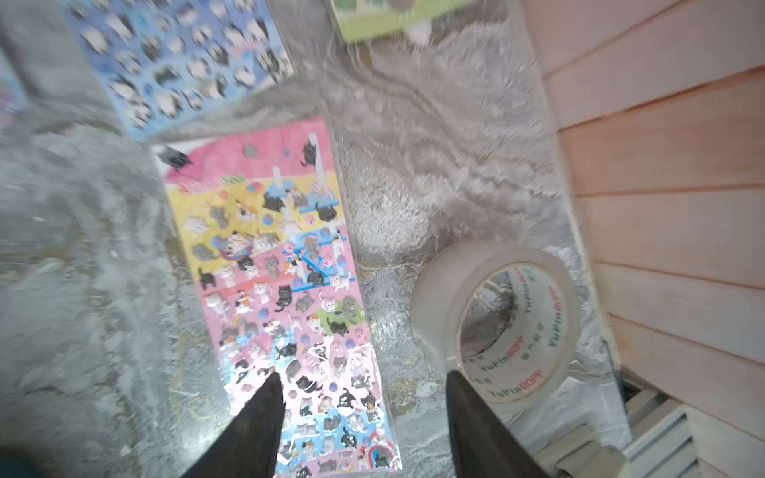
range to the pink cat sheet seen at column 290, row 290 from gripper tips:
95 mm
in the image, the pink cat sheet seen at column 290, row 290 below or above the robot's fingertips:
above
